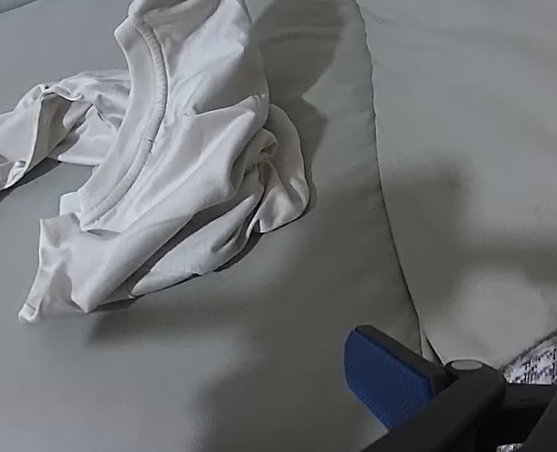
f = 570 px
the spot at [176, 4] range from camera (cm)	37.4
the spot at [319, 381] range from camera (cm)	31.1
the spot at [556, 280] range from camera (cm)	29.0
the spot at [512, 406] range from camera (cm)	8.6
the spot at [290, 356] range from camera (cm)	32.1
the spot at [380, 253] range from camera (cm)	36.1
